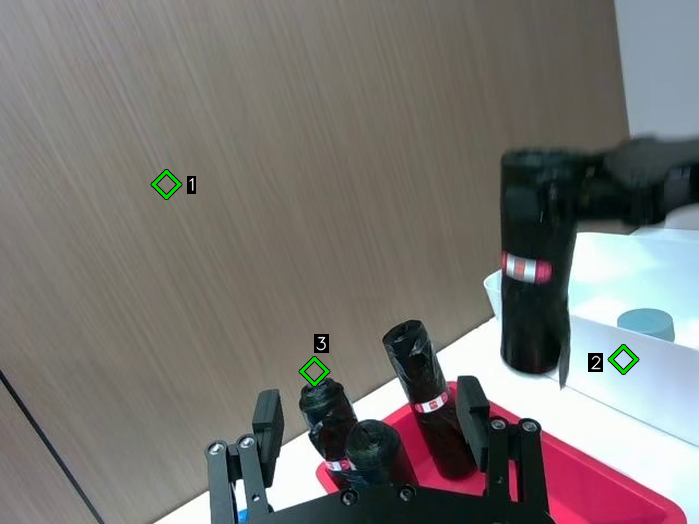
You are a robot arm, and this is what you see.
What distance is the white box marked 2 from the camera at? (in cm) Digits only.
40.7
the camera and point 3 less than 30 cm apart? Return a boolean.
false
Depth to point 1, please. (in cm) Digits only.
47.3
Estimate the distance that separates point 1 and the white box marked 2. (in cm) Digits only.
50.0
